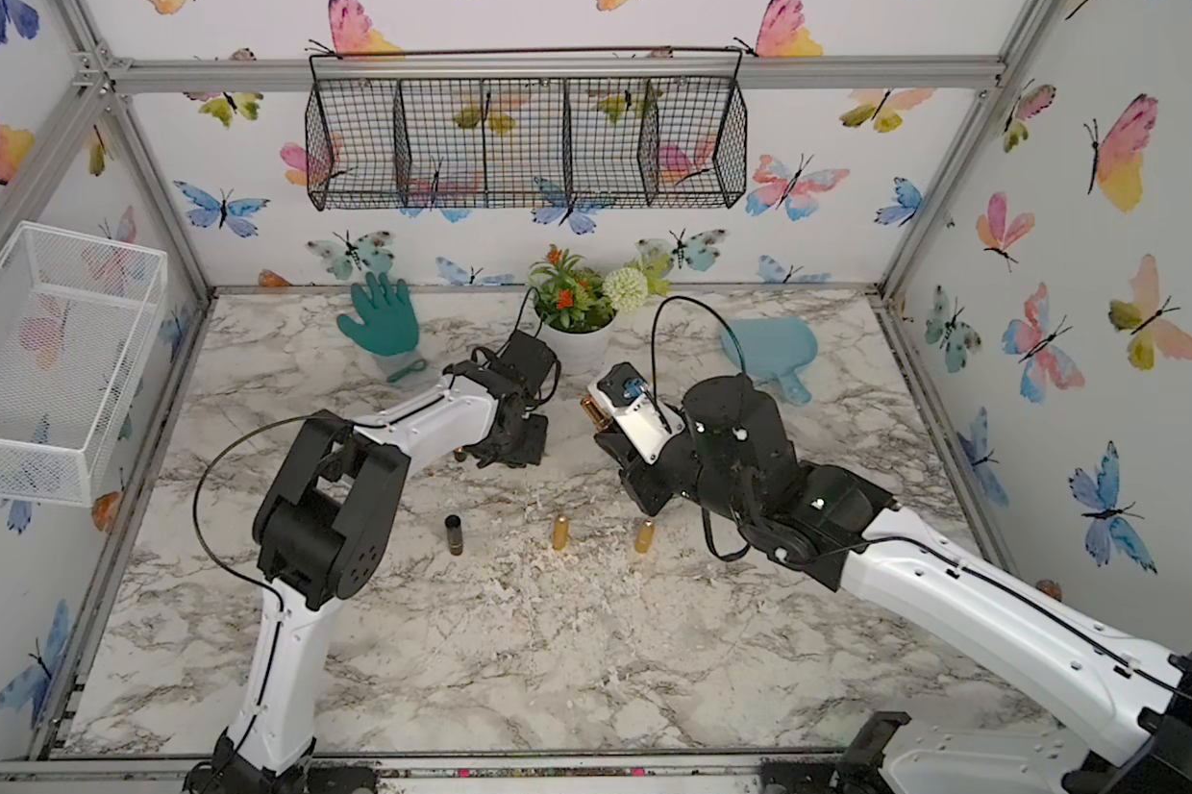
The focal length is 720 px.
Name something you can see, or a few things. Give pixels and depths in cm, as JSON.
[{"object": "green rubber glove", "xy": [387, 331], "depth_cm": 118.4}, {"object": "black lipstick", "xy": [456, 539], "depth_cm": 91.3}, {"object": "white potted artificial plant", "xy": [559, 283], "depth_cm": 100.7}]
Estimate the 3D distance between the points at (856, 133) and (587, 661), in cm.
81.8
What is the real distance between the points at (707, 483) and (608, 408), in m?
0.11
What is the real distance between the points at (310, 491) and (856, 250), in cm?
100.7
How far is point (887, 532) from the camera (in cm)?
51.8
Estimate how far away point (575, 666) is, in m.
0.85
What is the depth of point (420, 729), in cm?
80.8
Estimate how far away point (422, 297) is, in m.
1.25
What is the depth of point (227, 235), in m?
1.18
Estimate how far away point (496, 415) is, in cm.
74.9
